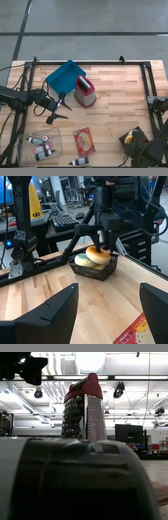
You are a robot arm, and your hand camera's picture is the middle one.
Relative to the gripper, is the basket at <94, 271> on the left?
yes
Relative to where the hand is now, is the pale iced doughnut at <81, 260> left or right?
left
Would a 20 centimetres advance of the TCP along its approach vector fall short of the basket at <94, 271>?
yes
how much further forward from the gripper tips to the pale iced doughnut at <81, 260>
approximately 37.6 centimetres
